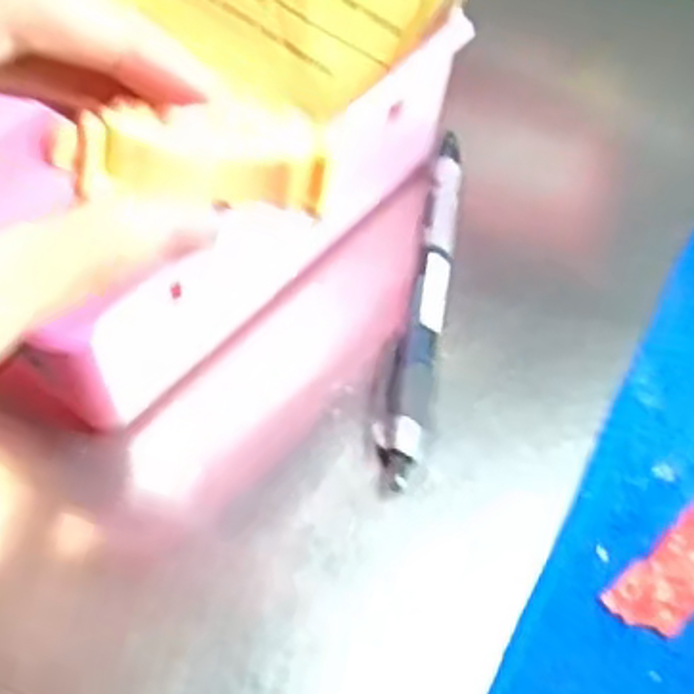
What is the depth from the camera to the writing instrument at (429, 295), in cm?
36.9
